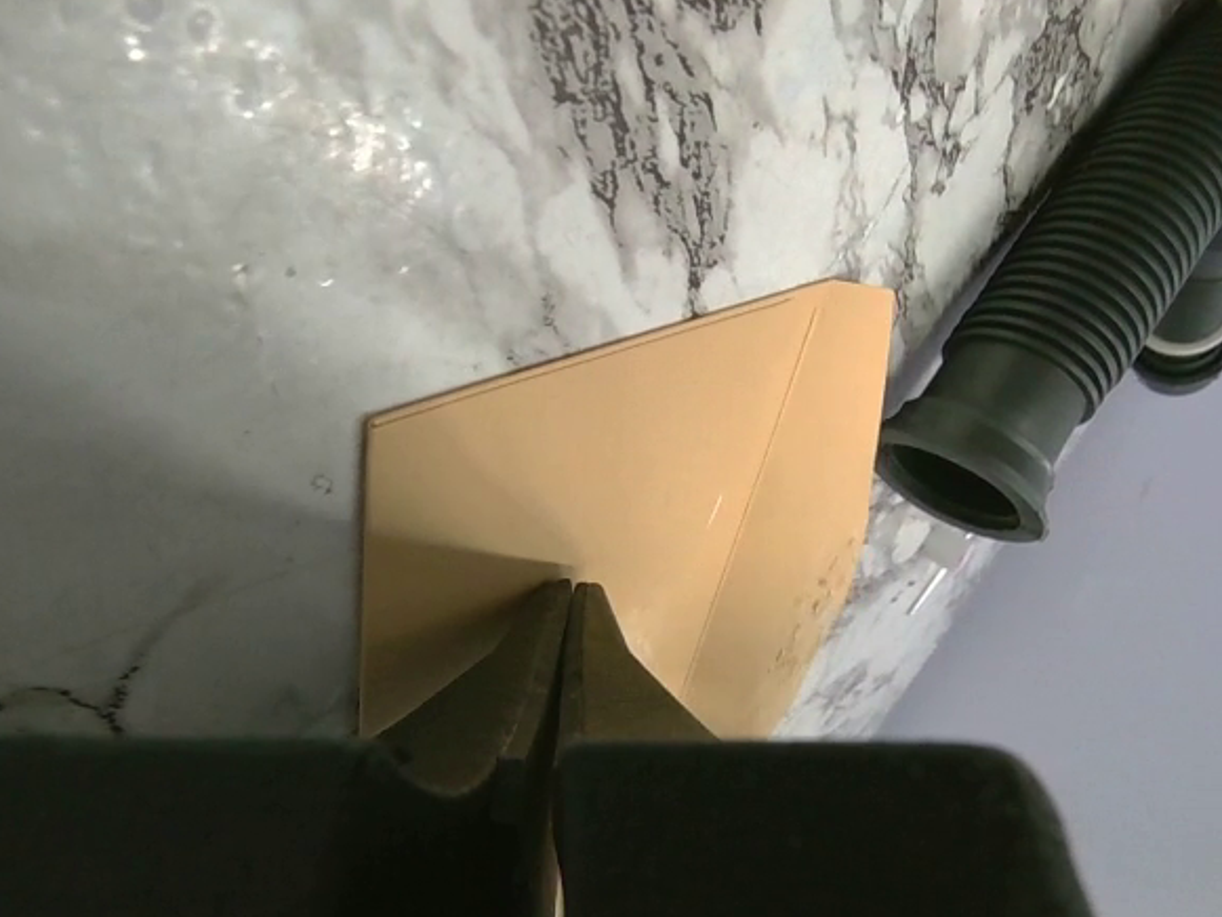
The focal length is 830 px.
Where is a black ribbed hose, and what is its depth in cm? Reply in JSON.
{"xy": [1065, 316], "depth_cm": 22.1}
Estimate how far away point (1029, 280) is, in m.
0.227
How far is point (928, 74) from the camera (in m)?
0.155
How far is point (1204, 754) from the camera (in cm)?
71.0
